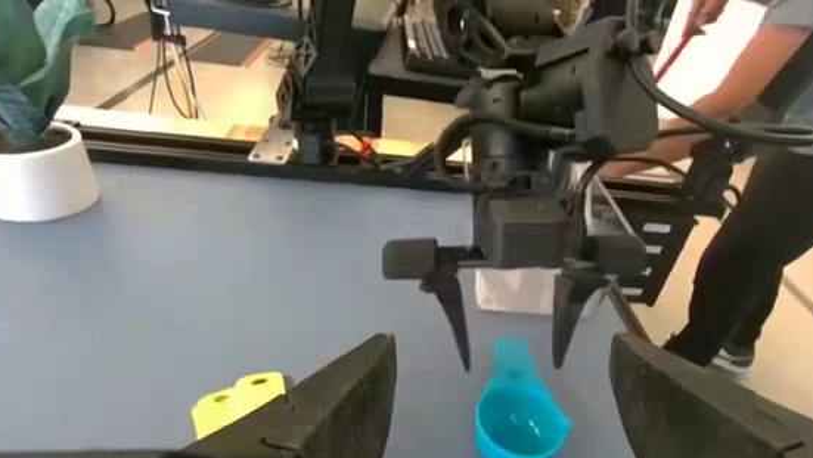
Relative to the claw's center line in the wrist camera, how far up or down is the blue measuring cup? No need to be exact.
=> Down: 7 inches.
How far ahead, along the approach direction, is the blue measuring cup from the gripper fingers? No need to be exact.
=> 8 inches.
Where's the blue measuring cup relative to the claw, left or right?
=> Right.
